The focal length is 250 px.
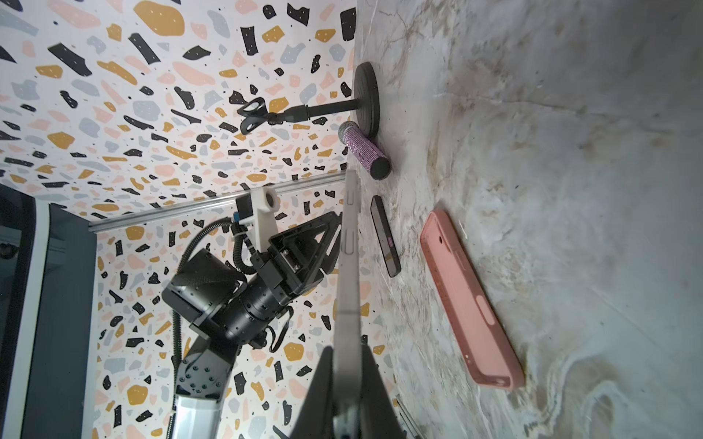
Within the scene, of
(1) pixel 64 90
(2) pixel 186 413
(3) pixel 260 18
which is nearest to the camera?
(2) pixel 186 413

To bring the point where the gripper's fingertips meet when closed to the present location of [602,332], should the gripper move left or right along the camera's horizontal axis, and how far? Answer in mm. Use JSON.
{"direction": "right", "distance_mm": 124}

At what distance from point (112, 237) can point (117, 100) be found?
602 millimetres

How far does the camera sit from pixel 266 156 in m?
0.786

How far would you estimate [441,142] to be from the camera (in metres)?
0.230

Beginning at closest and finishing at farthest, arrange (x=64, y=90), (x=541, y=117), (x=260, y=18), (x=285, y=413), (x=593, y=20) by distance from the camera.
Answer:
(x=593, y=20) < (x=541, y=117) < (x=260, y=18) < (x=64, y=90) < (x=285, y=413)

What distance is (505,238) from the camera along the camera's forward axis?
171 mm

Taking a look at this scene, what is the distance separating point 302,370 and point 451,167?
2.597ft

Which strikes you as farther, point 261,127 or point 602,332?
point 261,127

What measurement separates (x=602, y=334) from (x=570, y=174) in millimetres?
74

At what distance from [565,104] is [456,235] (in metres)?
0.136

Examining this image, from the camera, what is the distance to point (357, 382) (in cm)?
6.8

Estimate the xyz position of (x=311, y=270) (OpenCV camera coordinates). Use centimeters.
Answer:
(-3.9, 5.4, 26.7)

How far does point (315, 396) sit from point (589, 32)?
16.4cm

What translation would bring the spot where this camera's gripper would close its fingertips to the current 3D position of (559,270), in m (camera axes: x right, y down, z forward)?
(0.117, -0.023, 0.041)

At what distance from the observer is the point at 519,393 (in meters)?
0.187

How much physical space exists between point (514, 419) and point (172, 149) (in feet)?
2.742

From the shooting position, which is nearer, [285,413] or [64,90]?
[64,90]

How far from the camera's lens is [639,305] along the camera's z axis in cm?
10.2

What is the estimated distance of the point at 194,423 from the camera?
0.318 m

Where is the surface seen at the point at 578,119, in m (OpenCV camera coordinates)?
(0.105, -0.042, 0.112)

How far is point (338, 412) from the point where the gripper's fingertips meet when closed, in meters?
0.029

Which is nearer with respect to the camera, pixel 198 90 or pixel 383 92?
pixel 383 92

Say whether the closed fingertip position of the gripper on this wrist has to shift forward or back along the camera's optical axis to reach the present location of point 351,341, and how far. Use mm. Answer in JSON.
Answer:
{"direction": "back", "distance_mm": 21}

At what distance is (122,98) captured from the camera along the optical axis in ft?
1.688

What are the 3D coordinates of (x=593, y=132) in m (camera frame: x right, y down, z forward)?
(0.107, -0.034, 0.107)

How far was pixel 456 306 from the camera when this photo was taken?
0.857 ft
